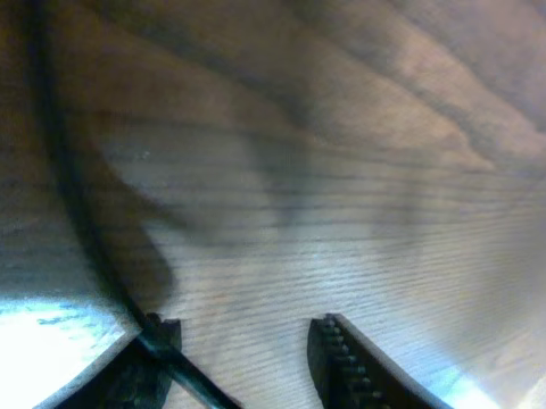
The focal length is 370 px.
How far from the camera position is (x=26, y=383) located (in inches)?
3.34

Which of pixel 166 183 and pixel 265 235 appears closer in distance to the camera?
pixel 166 183

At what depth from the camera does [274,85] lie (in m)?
0.081

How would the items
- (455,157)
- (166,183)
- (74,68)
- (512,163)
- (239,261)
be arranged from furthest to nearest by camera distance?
(512,163) → (455,157) → (239,261) → (166,183) → (74,68)

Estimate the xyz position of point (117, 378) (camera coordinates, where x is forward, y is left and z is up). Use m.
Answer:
(0.060, 0.026, -0.030)

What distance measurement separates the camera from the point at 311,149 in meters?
0.097

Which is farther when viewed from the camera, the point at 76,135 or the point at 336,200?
the point at 336,200

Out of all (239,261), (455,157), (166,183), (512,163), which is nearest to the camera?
(166,183)

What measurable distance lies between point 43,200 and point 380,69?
0.083 meters

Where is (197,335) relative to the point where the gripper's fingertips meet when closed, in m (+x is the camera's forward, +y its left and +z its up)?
(0.016, 0.015, -0.006)

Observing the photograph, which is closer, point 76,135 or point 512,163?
point 76,135

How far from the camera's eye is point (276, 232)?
106 mm

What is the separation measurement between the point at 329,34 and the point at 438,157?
2.77 inches

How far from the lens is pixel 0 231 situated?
6.4 cm

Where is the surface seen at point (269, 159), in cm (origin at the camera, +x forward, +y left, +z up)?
(9.1, 0.1, 1.1)

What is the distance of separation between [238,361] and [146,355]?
6.8 cm

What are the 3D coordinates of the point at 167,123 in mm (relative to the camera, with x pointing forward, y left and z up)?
(72, 21, 16)

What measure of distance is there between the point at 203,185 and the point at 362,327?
0.400 ft

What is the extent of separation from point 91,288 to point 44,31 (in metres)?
0.054

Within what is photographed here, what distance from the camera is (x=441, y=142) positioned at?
0.421 ft

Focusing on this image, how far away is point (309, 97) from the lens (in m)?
0.088

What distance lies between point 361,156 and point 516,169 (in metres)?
0.105

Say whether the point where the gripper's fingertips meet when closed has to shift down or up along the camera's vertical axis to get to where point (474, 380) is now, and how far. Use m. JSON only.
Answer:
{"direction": "down", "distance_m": 0.145}

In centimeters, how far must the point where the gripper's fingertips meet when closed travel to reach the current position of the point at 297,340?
5.7

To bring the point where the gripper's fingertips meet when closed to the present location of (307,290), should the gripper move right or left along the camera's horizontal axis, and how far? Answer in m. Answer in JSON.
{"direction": "right", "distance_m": 0.020}

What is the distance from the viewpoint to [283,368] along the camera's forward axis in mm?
152

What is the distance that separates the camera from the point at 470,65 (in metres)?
0.115
